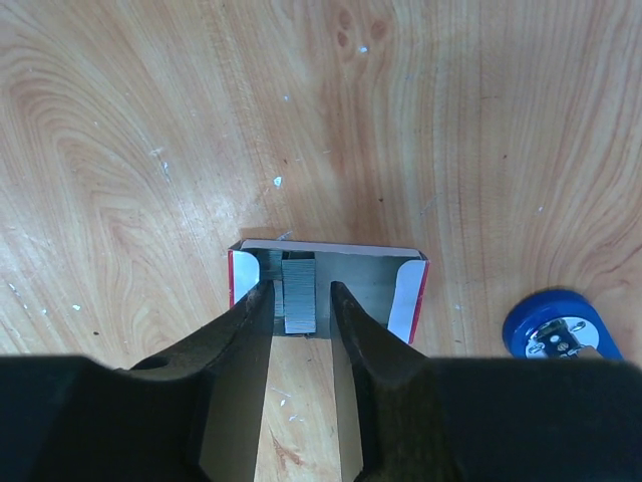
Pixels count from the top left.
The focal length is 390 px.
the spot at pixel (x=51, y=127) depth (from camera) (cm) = 13.3
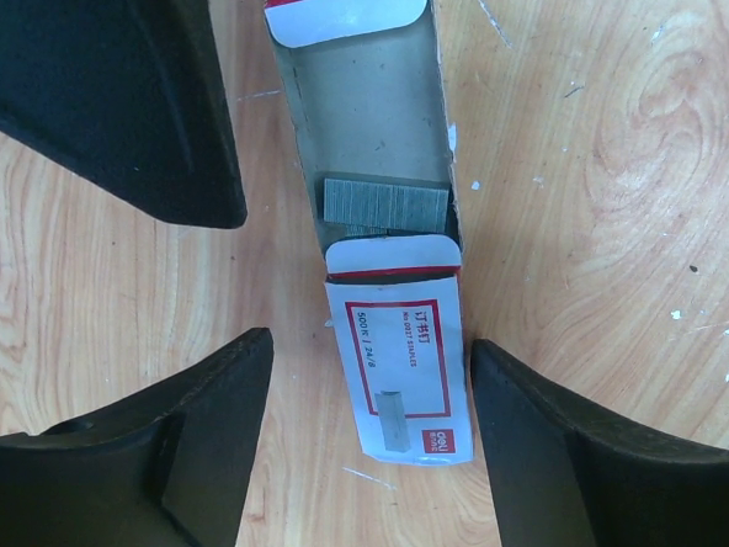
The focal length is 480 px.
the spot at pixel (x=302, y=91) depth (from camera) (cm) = 12.2
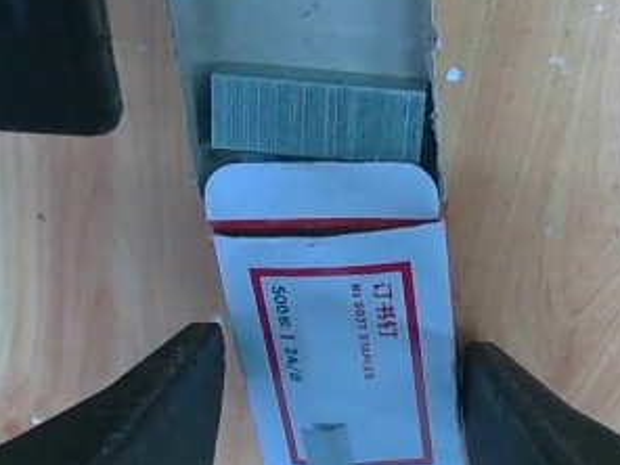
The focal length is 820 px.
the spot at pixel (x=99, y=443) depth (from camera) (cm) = 9.1
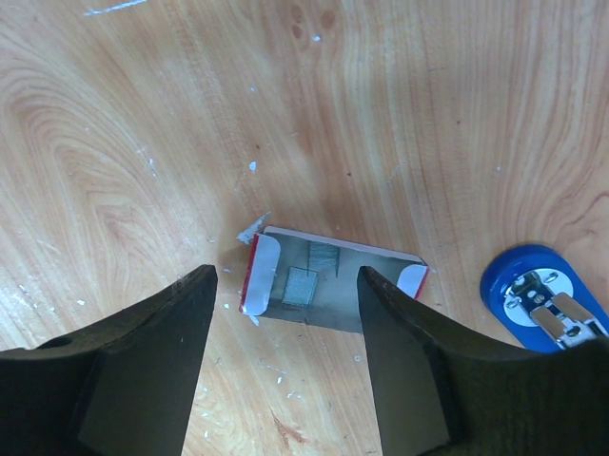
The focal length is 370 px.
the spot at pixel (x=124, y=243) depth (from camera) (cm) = 15.7
